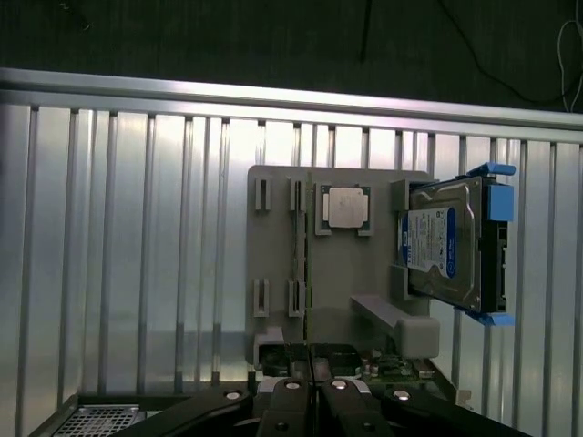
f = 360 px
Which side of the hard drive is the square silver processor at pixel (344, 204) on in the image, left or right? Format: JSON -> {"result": "left"}
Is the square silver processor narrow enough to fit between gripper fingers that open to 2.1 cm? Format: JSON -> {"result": false}
